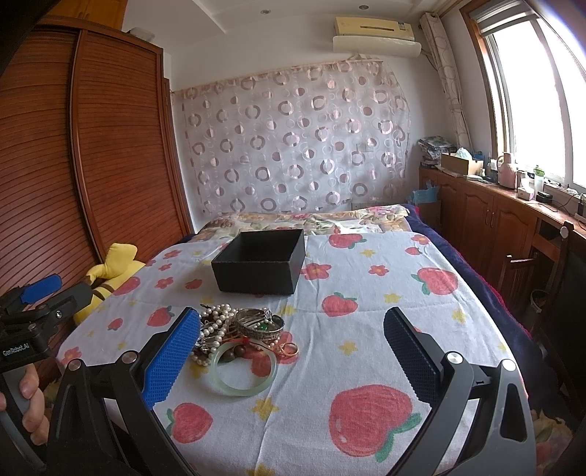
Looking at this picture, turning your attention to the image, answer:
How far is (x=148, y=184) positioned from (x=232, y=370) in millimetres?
1218

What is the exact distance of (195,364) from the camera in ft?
0.731

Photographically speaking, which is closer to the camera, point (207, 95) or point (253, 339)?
point (253, 339)

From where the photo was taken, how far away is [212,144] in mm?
2031

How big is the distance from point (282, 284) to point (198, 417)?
0.216 metres

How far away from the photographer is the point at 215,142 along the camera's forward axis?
2022 mm

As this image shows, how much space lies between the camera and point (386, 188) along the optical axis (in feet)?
6.719

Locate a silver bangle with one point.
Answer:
[260,323]

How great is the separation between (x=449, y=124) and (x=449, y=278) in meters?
2.242

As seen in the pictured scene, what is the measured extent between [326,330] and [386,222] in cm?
112.2

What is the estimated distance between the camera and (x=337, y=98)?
175.1 cm

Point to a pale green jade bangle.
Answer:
(244, 370)

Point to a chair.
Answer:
[561,278]

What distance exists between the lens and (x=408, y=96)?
163.5 centimetres

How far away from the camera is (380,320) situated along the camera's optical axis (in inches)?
10.10

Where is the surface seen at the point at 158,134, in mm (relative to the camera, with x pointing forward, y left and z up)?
(1091, 824, 694)

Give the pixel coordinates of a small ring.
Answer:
[289,349]

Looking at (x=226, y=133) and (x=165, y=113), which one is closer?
(x=165, y=113)

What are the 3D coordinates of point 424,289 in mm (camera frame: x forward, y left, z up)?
(293, -199, -64)

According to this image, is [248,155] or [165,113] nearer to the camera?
[165,113]

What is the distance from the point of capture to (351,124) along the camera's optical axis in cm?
184.8
